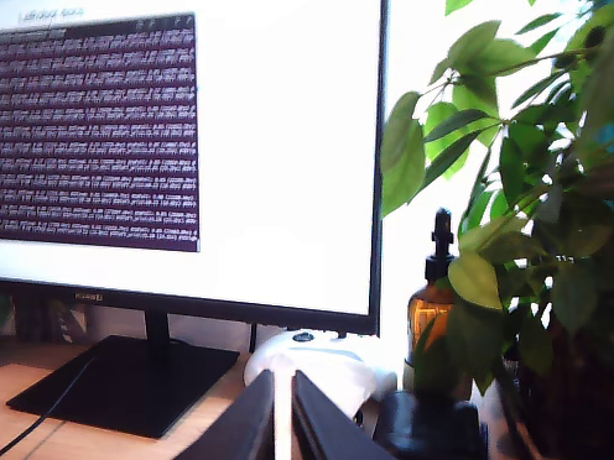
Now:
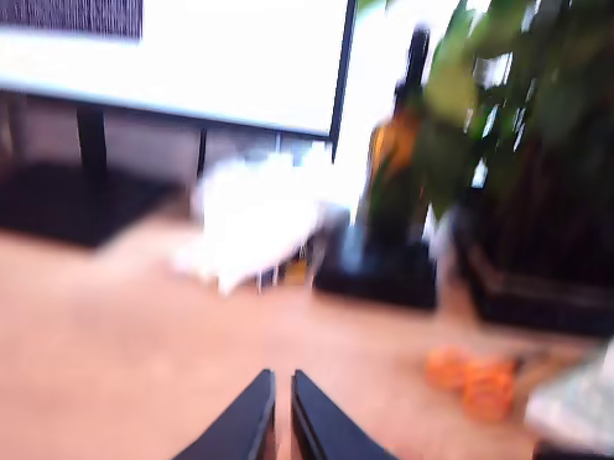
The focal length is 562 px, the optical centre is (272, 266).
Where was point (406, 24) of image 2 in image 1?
[429, 209]
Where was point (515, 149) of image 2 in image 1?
[546, 328]
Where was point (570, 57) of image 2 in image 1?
[577, 249]
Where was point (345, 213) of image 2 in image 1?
[393, 377]
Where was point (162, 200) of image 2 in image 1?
[220, 374]
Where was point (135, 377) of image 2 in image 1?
out of view
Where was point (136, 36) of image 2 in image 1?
[195, 249]
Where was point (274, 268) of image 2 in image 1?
hidden
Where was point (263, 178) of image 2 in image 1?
[311, 354]
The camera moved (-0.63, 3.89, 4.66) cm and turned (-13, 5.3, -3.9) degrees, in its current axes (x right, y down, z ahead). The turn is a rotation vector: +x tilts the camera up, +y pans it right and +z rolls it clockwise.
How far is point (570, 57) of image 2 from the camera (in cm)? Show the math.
Same point in image 1: (577, 249)
Lens distortion: small
Without the rotation = (577, 249) rotated by (13, -5.3, 3.9) degrees = (525, 141)
Shift in y = 141 - 57 = 84 px
Pixels from centre = 141 - 266 = -125 px
Depth = (focal length × move down - pixels from centre × move ahead) / shift = (562 × 3.89 - (-125) × 4.66) / 84 = (2186.18 - (-582.5)) / 84 = 2768.68 / 84 = 33.0 cm
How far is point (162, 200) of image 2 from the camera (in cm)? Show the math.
Same point in image 1: (220, 374)
Lens distortion: small
Without the rotation = (220, 374) rotated by (13, -5.3, 3.9) degrees = (165, 240)
Shift in y = 240 - 200 = 40 px
Pixels from centre = 240 - 266 = -26 px
Depth = (focal length × move down - pixels from centre × move ahead) / shift = (562 × 3.89 - (-26) × 4.66) / 40 = (2186.18 - (-121.16)) / 40 = 2307.34 / 40 = 57.7 cm
